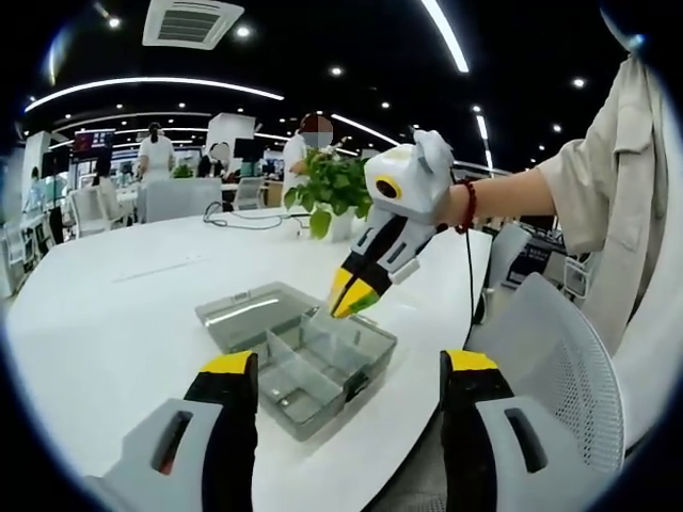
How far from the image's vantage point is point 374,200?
23.6 cm

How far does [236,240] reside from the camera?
0.654 m

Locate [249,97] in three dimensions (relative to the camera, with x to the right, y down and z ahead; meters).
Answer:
(-2.237, -3.601, 3.856)

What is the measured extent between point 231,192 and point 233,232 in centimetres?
268.3

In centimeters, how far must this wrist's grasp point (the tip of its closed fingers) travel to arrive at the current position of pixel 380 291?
9.7

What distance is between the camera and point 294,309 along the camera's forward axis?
31.3cm

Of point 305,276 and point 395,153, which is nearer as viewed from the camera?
point 395,153

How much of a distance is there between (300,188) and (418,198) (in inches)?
23.31

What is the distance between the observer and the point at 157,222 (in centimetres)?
76.4

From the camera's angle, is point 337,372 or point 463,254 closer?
point 337,372

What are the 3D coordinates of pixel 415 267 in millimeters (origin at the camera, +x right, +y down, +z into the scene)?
(66, 12, 208)

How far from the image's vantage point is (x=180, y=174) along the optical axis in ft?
7.726

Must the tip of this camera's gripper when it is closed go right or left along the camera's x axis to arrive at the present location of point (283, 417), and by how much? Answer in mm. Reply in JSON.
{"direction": "left", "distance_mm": 56}

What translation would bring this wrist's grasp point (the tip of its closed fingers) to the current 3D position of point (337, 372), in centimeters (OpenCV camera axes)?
(-1.4, 8.2, 12.6)

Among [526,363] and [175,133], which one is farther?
[175,133]

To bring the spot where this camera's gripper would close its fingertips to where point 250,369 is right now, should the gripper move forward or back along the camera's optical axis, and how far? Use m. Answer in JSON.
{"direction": "back", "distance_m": 0.038}

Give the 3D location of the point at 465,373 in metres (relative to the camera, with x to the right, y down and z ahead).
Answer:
(0.052, 0.052, 0.079)

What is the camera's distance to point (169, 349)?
20.7 cm

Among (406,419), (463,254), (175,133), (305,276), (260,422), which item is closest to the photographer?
(260,422)

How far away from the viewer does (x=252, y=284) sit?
41.7cm

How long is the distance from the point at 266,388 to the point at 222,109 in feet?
20.194

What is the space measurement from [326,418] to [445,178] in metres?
0.242

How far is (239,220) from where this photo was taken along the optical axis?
0.920 meters

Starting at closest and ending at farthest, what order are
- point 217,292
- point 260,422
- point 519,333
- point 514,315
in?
point 260,422 → point 519,333 → point 514,315 → point 217,292

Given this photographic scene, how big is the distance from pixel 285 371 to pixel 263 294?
0.485ft

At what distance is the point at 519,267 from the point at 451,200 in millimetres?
2983

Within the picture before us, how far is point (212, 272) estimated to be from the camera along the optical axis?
0.430m
